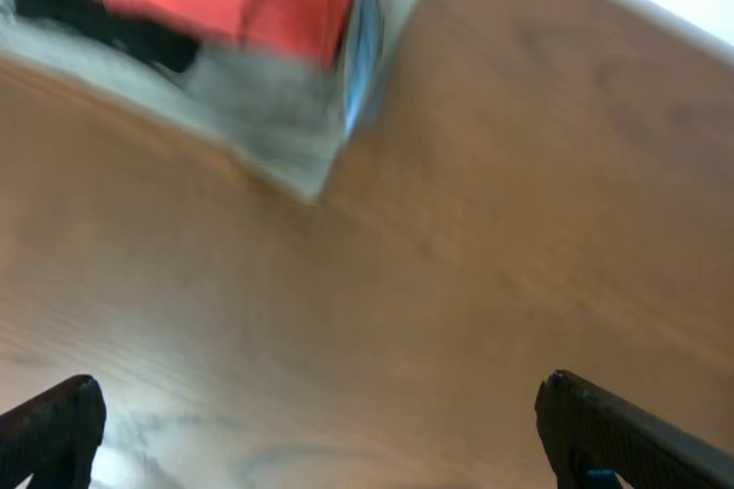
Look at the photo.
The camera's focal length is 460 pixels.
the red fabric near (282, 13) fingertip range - 281 mm
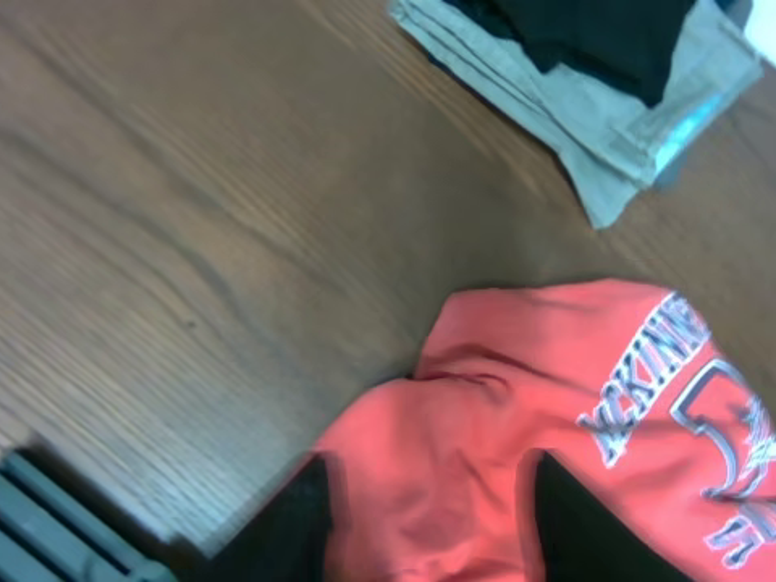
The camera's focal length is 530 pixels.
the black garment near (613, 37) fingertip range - 430 mm
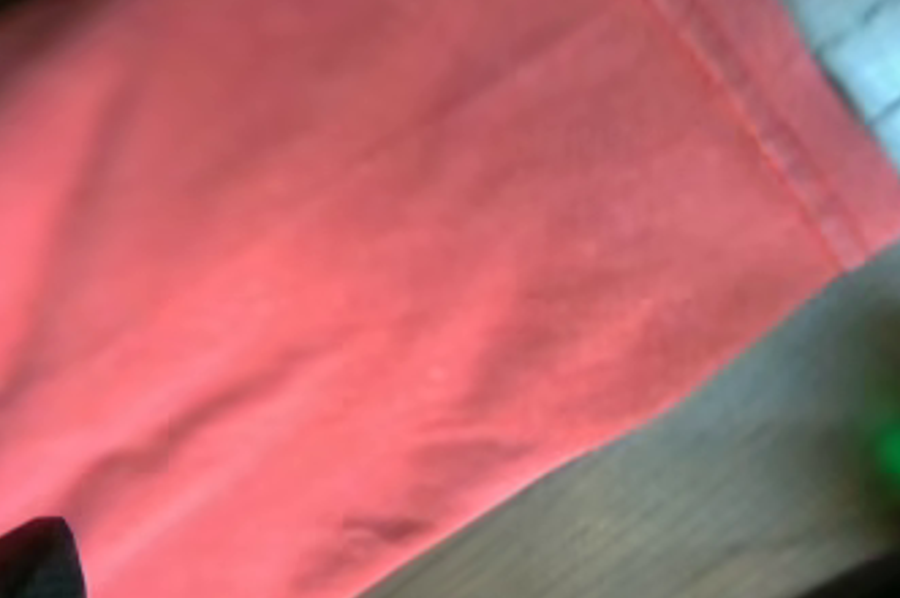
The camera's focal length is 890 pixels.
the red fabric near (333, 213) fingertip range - 99 mm
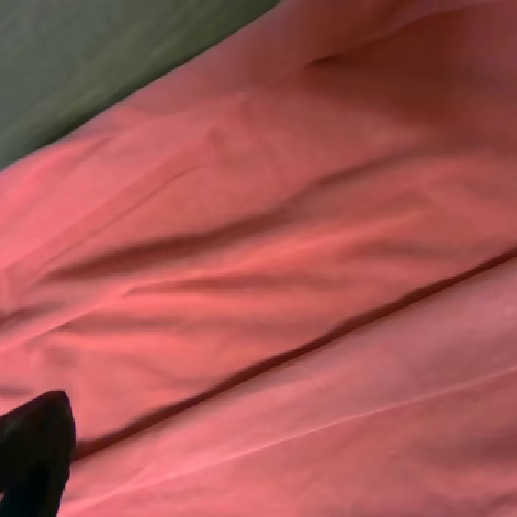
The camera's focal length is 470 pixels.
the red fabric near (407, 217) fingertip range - 134 mm
